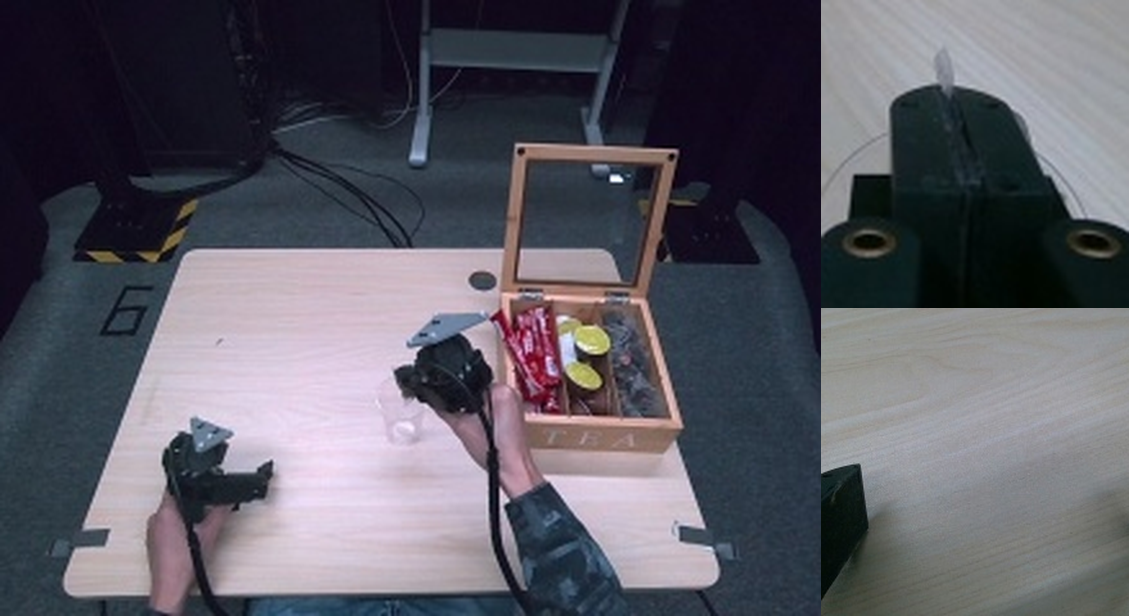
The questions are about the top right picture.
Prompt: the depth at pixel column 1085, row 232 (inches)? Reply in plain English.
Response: Looking through the camera, pixel column 1085, row 232 is about 3.1 inches away.

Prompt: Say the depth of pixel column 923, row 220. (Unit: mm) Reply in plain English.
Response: The estimated depth of pixel column 923, row 220 from the camera is 84 millimeters.

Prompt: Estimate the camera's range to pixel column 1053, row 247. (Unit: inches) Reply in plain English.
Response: From the lens, pixel column 1053, row 247 is about 3.0 inches away.

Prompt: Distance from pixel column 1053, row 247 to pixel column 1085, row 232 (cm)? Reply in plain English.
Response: Between pixel column 1085, row 232 and pixel column 1053, row 247, the distance is 0.5 centimeters.

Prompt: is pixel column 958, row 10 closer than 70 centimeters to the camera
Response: yes

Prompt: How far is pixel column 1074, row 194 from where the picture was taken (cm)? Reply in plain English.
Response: From where the picture was taken, pixel column 1074, row 194 is about 27.4 centimeters away.

